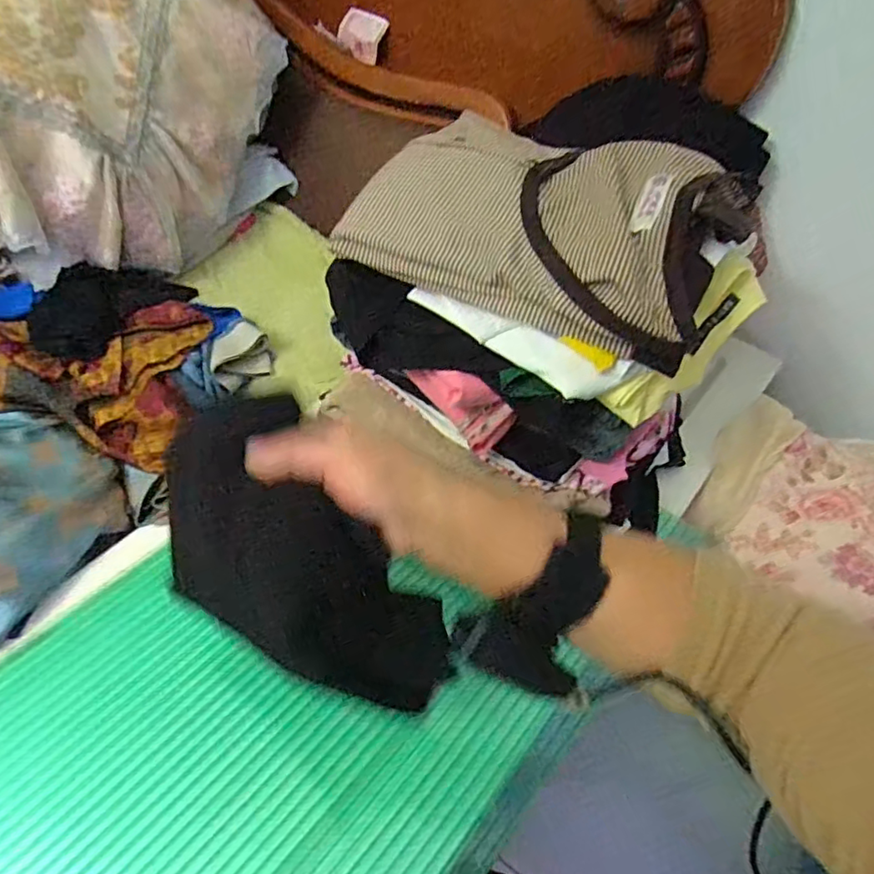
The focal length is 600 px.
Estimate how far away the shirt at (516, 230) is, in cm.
52.0
